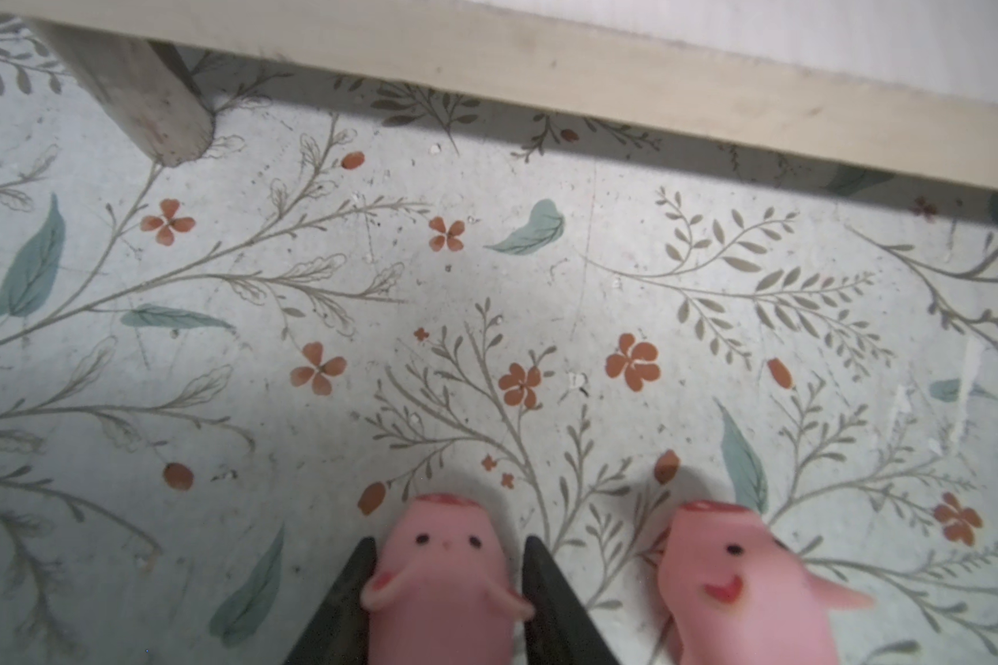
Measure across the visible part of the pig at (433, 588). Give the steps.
Actual size ≈ 3.0 cm
Opposite edges: (362, 588), (515, 588)
Apparent size = 515 - 362 = 153 px
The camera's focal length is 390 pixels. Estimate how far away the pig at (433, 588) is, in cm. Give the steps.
Distance from the camera = focal length · actual size / apparent size = 390 · 3.0 / 153 = 7.6 cm
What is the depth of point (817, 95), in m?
0.067
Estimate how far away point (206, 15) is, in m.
0.066
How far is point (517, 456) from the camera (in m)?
0.108
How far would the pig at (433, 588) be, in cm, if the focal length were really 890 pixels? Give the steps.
Distance from the camera = focal length · actual size / apparent size = 890 · 3.0 / 153 = 17.5 cm
